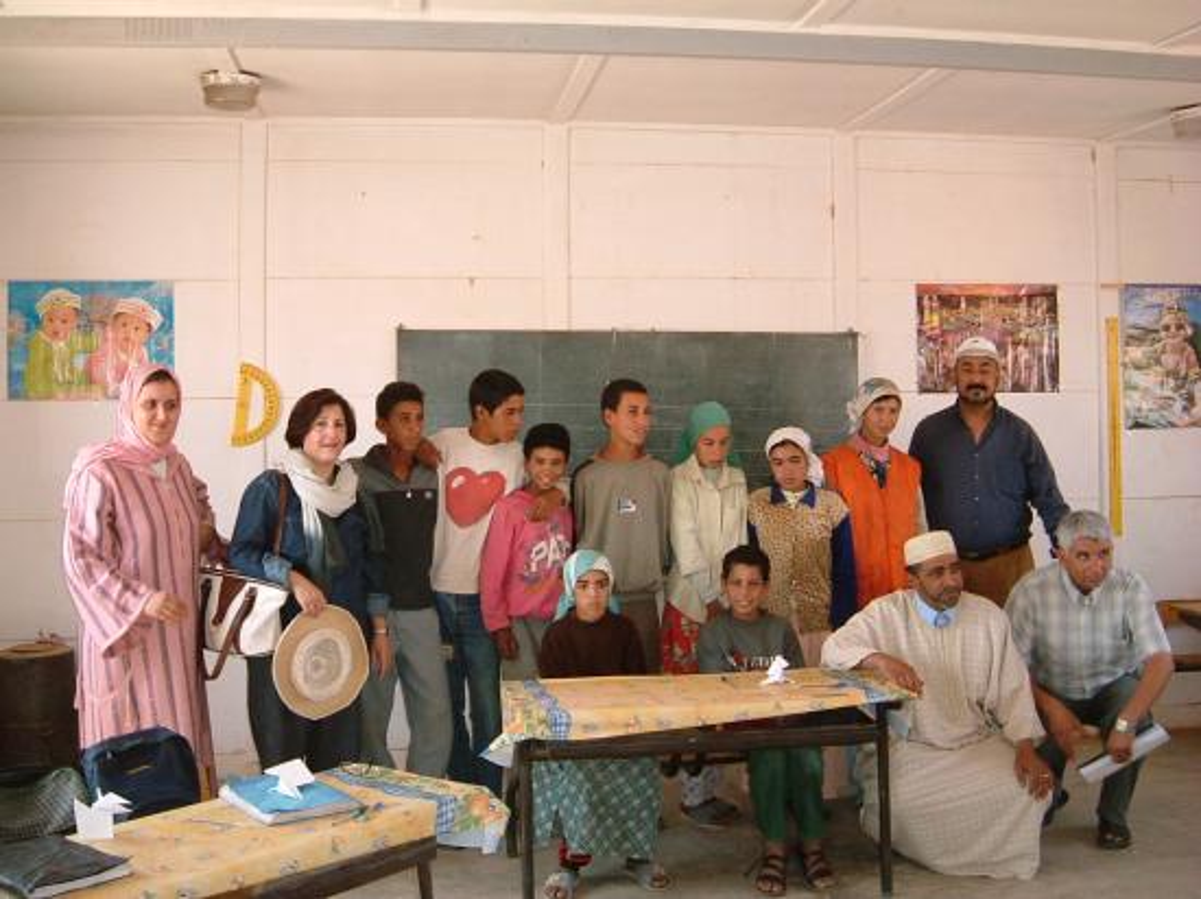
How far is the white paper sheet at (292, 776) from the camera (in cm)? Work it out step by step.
Opposite edges: (272, 766), (298, 797)
True size ≈ 9.5 cm
Apparent size = sqrt((298 - 272)^2 + (797 - 766)^2) = 40 px
Focal length ≈ 1220 px
Distance from the camera = focal length * true size / apparent size = 1220 * 9.5 / 40 = 289.8 cm
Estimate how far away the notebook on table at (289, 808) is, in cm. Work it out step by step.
Opposite edges: (219, 791), (361, 806)
True size ≈ 32.0 cm
Apparent size = sqrt((361 - 219)^2 + (806 - 791)^2) = 143 px
Distance from the camera = focal length * true size / apparent size = 1220 * 32.0 / 143 = 273.0 cm
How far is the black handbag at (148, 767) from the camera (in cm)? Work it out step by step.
Opposite edges: (86, 788), (196, 759)
True size ≈ 30.6 cm
Apparent size = sqrt((196 - 86)^2 + (788 - 759)^2) = 114 px
Distance from the camera = focal length * true size / apparent size = 1220 * 30.6 / 114 = 327.5 cm
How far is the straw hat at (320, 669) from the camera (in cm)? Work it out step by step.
Opposite edges: (324, 605), (324, 719)
True size ≈ 34.7 cm
Apparent size = 719 - 605 = 114 px
Distance from the camera = focal length * true size / apparent size = 1220 * 34.7 / 114 = 371.4 cm
